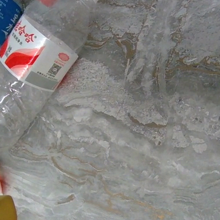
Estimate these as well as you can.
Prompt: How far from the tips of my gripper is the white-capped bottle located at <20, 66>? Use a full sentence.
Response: Right now, the white-capped bottle located at <20, 66> is 17.8 cm from the gripper tips.

